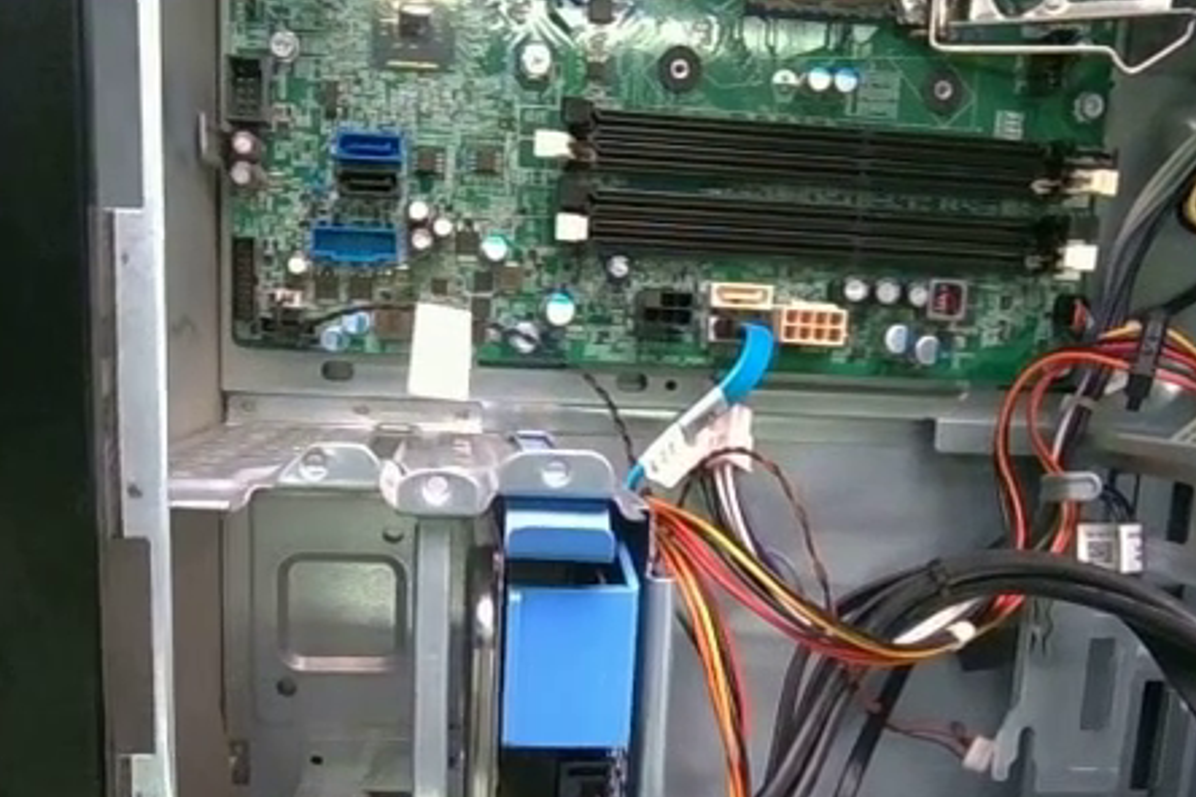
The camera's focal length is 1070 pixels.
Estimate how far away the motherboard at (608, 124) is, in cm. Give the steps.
Actual span ≈ 24.9 cm
Edge pixels: (224, 119), (1100, 131)
Span in the image = √((1100 − 224)² + (131 − 119)²) = 876 px
Depth = focal length × actual span ÷ span in the image = 1070 × 24.9 ÷ 876 = 30.4 cm
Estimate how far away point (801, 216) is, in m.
0.302
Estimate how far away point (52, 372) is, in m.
0.141
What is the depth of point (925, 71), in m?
0.302
